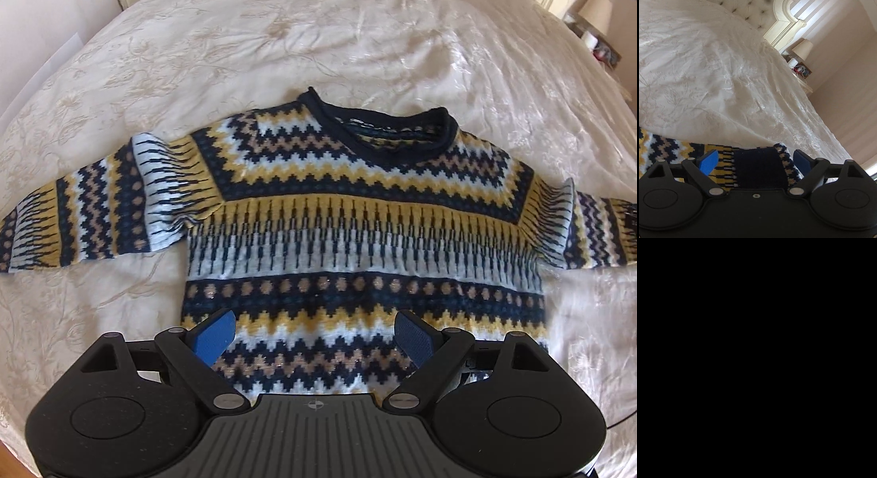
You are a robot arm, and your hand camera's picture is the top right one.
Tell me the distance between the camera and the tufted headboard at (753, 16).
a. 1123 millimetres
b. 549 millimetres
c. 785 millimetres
a
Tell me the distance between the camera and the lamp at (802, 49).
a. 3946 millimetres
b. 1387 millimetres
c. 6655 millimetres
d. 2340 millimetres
b
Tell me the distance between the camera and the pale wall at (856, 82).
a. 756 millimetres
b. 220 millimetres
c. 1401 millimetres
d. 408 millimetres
c
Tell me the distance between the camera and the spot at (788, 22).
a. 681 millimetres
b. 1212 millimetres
b
